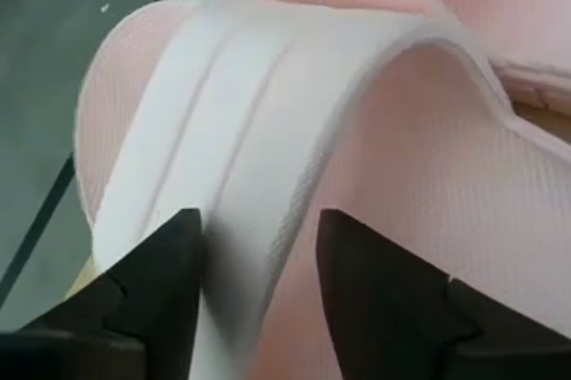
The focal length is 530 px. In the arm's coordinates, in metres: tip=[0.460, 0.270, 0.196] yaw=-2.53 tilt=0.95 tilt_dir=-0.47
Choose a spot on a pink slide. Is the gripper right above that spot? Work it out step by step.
Pink slide: pixel (271, 111)
Spot straight below the gripper: (262, 236)
Error right in the image ≈ 0.011 m
Error up in the image ≈ 0.018 m
Image right, in the arm's axes = (cos(yaw), sin(yaw)) = (cos(-2.53), sin(-2.53)) = (-0.819, -0.574)
Image up, in the arm's axes = (-sin(yaw), cos(yaw)) = (0.574, -0.819)
Move = error right * image right + error up * image up = 0.011 * (-0.819, -0.574) + 0.018 * (0.574, -0.819) = (0.001, -0.021) m
New position = tip + move = (0.460, 0.270) + (0.001, -0.021) = (0.461, 0.249) m
Length of the move = sqrt(0.001^2 + (-0.021)^2) = 0.021 m
Lined up (within 0.02 m)? 0.021 >= 0.02, so no
